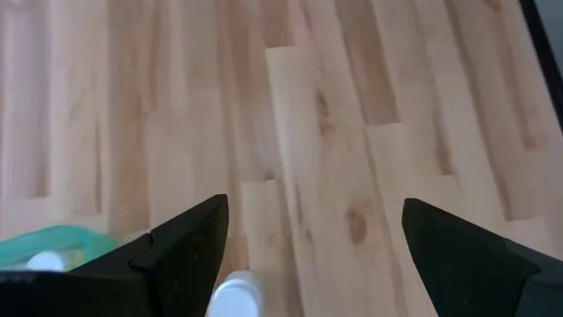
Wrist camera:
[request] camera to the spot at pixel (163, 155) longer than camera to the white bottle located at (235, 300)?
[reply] yes
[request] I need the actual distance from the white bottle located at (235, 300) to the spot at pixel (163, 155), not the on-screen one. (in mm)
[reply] approx. 164mm
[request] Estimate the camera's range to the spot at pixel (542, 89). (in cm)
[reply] approx. 35cm
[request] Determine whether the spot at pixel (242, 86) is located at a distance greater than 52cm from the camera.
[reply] no
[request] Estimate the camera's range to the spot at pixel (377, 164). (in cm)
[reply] approx. 32cm
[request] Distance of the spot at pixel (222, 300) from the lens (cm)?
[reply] approx. 22cm
